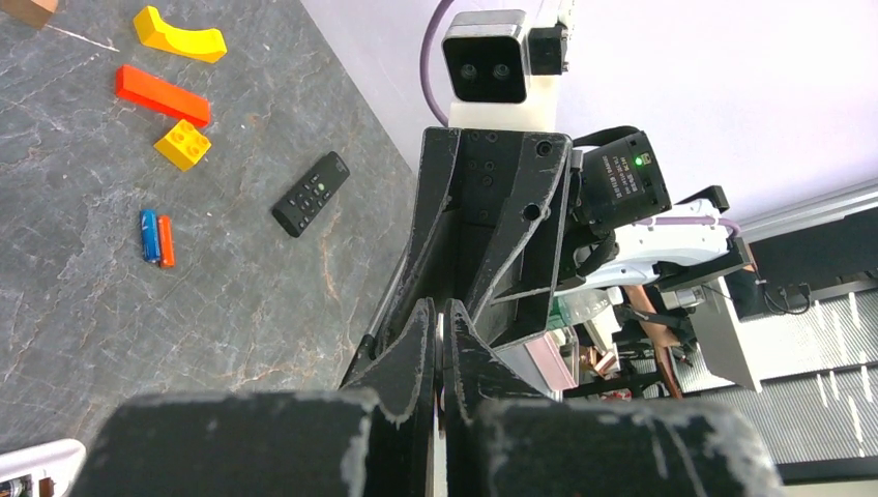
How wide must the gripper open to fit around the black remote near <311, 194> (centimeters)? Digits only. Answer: 4.1
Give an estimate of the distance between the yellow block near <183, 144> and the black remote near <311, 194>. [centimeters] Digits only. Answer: 15.2
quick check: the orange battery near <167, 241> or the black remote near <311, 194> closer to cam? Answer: orange battery
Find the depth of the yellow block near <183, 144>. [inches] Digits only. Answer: 15.4
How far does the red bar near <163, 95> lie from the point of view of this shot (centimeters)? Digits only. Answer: 39.4
